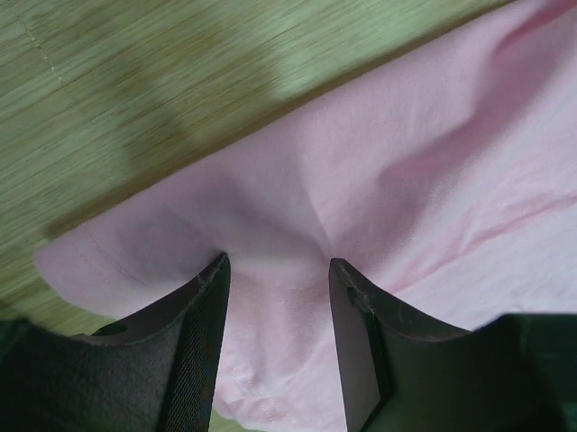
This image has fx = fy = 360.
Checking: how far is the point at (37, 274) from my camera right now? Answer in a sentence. From where the picture was taken, the point at (37, 274) is about 5.3 inches away.
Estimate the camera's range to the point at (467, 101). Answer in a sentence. In camera coordinates, the point at (467, 101) has a depth of 5.5 inches.
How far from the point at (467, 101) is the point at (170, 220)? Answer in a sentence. The straight-line distance between the point at (170, 220) and the point at (467, 101) is 4.9 inches.
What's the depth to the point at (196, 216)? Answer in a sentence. The z-distance from the camera to the point at (196, 216) is 5.3 inches.
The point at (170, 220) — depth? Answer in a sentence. The photo places the point at (170, 220) at a depth of 5.2 inches.
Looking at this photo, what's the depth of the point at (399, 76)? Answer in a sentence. Seen from the camera, the point at (399, 76) lies at a depth of 5.0 inches.
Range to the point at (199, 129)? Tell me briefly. The depth of the point at (199, 129) is 4.7 inches.
